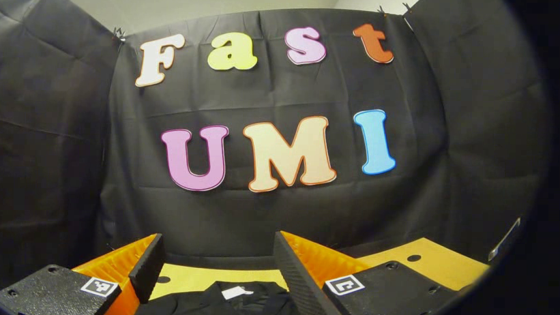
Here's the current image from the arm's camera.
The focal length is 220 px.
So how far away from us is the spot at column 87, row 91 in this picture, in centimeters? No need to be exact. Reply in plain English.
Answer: The distance from the camera to the spot at column 87, row 91 is 63 centimeters.
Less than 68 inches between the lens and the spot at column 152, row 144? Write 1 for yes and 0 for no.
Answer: 1
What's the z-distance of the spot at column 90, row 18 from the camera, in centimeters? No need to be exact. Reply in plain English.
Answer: The spot at column 90, row 18 lies at roughly 52 centimeters from the camera.
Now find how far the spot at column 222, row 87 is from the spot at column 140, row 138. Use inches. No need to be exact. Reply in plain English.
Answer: Measured in 3D, the distance from the spot at column 140, row 138 to the spot at column 222, row 87 is 18 inches.
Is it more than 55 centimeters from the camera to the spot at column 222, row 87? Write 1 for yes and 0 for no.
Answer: 1
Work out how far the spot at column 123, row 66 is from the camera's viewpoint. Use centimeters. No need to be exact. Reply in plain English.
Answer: Along the camera's viewing axis, the spot at column 123, row 66 is 84 centimeters out.
